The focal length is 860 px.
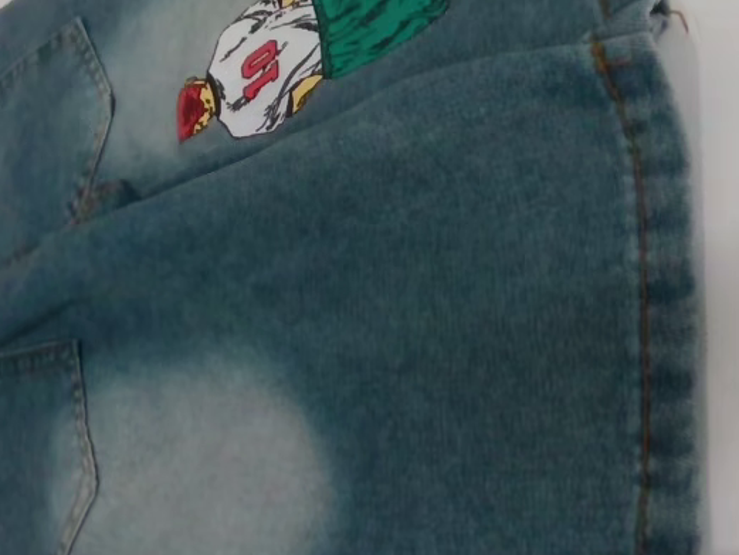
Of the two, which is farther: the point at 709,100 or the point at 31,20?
the point at 31,20

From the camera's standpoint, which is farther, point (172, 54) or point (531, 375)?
point (172, 54)

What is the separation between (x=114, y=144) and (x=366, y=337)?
0.180 metres

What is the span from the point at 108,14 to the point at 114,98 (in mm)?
46

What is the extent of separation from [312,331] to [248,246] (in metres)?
0.038

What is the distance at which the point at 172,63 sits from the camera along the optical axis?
37.4 cm

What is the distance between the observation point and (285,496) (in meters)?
0.278

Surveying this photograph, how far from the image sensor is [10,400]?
38.6 cm

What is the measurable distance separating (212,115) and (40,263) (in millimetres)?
87

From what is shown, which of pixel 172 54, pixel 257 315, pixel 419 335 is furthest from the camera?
pixel 172 54

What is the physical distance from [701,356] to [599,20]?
9.7cm

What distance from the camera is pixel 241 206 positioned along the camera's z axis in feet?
0.947

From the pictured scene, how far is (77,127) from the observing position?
16.09 inches

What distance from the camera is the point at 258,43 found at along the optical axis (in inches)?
13.47

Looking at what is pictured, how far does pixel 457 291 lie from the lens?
25.1 cm

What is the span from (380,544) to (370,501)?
0.042 ft

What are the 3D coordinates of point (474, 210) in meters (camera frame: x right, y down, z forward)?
(0.031, -0.019, 0.250)

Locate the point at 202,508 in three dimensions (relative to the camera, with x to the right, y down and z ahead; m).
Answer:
(-0.058, 0.081, 0.301)

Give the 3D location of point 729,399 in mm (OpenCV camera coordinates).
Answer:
(85, 29, 200)

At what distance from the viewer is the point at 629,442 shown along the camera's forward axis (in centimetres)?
21.2

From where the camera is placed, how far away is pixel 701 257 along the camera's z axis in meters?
0.211

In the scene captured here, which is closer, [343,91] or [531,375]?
[531,375]

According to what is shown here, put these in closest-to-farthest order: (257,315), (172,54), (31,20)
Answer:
1. (257,315)
2. (172,54)
3. (31,20)
